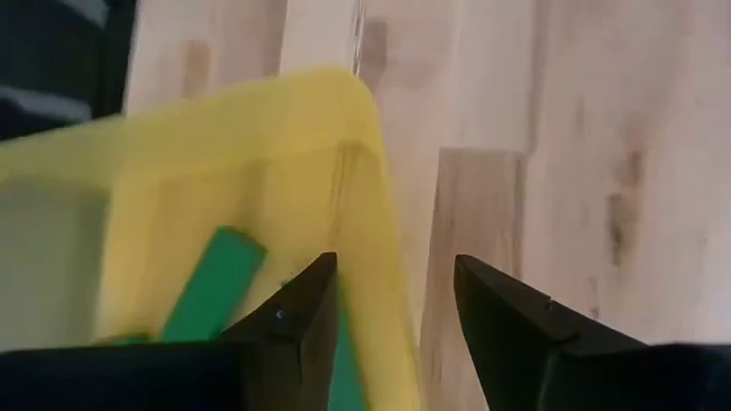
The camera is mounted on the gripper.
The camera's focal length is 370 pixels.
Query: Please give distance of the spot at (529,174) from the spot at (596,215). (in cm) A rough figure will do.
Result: 3 cm
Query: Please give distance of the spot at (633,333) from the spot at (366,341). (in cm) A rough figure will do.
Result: 12 cm
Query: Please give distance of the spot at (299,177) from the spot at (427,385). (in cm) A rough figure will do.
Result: 12 cm
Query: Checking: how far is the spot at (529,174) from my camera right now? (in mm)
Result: 170 mm
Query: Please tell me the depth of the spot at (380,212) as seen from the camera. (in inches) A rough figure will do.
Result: 7 in
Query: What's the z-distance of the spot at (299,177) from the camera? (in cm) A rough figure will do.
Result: 19 cm
